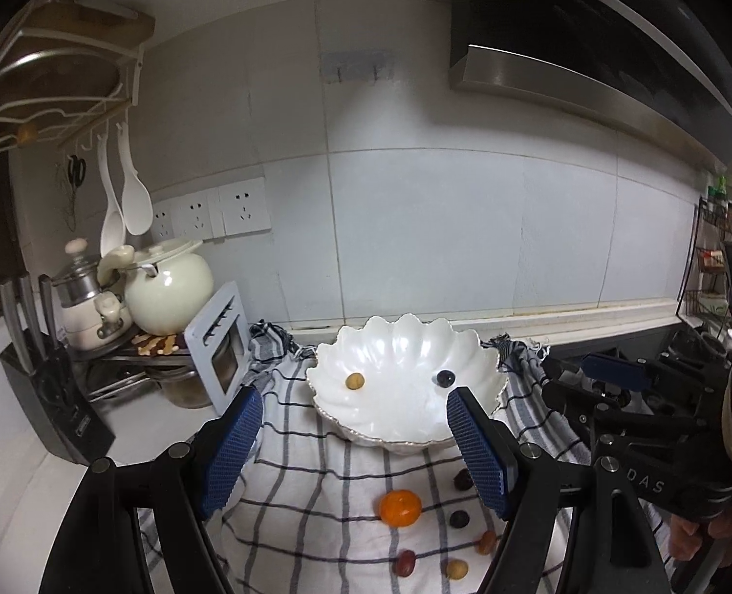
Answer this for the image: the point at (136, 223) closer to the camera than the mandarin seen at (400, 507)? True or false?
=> false
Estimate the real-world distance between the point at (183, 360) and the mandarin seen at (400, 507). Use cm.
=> ~33.1cm
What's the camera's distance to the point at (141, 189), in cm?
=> ~33.5cm
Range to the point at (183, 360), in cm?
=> ~35.1cm
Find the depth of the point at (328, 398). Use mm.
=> ~397mm
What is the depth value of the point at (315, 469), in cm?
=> ~32.8cm
